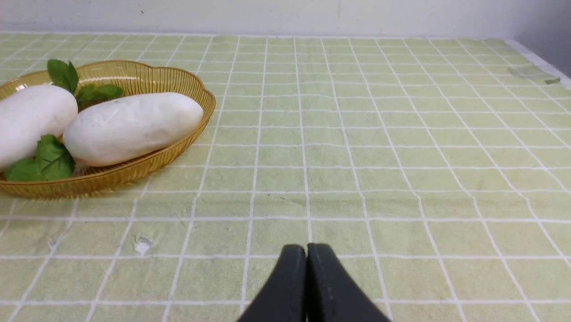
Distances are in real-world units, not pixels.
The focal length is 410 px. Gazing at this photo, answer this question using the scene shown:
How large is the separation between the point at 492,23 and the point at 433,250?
571 millimetres

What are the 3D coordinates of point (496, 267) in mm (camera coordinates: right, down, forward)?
(157, 79, 302)

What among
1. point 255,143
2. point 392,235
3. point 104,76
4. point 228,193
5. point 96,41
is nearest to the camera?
point 392,235

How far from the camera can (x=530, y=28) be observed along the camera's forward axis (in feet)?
2.391

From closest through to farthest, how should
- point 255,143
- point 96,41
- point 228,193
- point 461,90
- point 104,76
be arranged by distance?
point 228,193, point 255,143, point 104,76, point 461,90, point 96,41

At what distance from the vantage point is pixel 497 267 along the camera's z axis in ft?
0.992

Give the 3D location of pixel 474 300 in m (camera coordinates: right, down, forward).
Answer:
(0.130, 0.095, 0.279)

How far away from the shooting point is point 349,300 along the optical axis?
83mm

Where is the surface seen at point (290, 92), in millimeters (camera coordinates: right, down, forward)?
(7, -91, 549)

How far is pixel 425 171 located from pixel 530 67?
36.6 centimetres

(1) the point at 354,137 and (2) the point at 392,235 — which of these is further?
(1) the point at 354,137

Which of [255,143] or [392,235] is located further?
[255,143]

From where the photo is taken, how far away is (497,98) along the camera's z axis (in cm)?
53.9

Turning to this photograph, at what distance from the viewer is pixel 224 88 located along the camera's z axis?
554 millimetres

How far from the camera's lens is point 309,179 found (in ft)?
1.279

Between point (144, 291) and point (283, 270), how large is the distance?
218 millimetres

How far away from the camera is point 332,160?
41.7cm

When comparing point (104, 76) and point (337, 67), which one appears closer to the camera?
point (104, 76)

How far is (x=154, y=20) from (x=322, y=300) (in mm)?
746

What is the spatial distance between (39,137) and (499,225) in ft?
1.338

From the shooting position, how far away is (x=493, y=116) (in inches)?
19.70

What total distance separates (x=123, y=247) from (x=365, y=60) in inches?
18.64

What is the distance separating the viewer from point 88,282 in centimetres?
28.8
